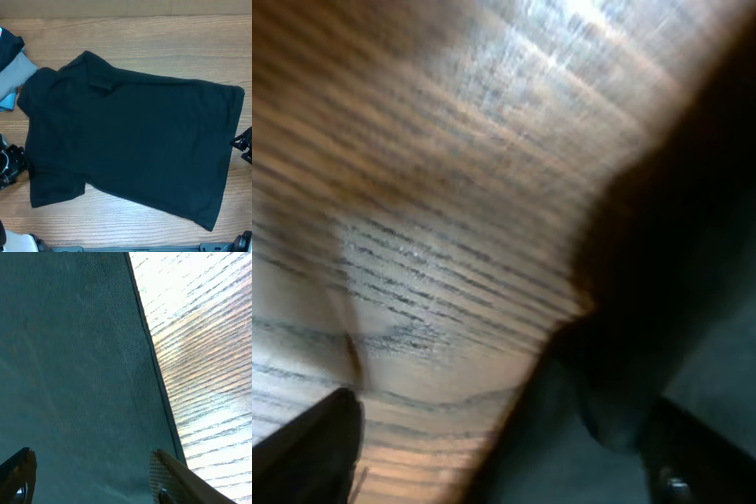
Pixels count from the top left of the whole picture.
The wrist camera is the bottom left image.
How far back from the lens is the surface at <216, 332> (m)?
0.135 metres or so.

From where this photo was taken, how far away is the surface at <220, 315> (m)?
0.131 metres.

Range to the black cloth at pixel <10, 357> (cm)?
The camera is 21.0 centimetres from the black cloth at pixel <10, 357>.

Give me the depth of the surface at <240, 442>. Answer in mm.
Somewhere near 157 millimetres.

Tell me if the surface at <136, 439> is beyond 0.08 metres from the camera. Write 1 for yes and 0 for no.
1

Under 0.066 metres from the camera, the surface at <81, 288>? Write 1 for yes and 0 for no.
0

